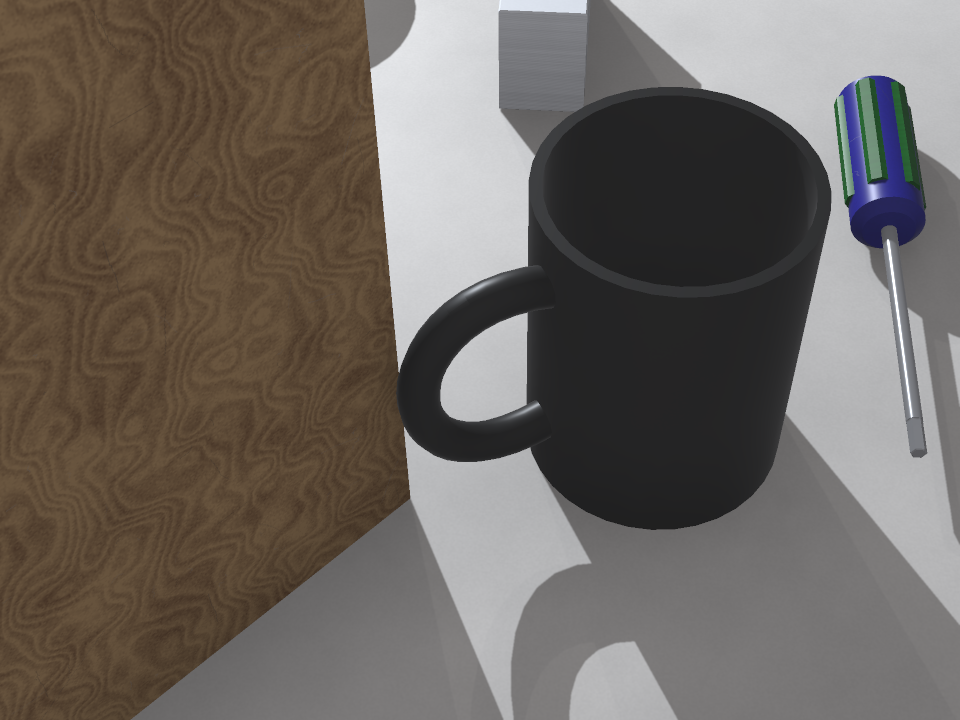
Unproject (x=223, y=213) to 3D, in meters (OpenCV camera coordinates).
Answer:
(-0.046, -0.026, 0.273)

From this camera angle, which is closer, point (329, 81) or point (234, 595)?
point (329, 81)

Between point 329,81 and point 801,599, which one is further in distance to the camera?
point 801,599

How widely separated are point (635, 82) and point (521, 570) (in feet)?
0.61

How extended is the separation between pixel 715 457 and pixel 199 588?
0.12 m

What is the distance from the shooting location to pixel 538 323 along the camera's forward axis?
35.1 cm

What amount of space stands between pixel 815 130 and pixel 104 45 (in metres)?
0.29

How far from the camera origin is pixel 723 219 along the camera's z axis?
0.38 meters

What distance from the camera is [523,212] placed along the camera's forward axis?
45.1 centimetres

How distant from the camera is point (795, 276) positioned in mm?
321

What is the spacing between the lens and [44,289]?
0.25m

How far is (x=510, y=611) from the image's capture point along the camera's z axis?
14.39 inches

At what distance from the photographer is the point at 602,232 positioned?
15.08 inches

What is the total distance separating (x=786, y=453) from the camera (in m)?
0.39

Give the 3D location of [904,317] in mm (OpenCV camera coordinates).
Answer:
(113, -11, 405)

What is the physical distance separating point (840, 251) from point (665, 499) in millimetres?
112

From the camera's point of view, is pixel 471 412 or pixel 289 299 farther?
pixel 471 412

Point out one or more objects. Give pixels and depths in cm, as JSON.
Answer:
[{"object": "screwdriver", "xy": [885, 204], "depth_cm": 42.3}]
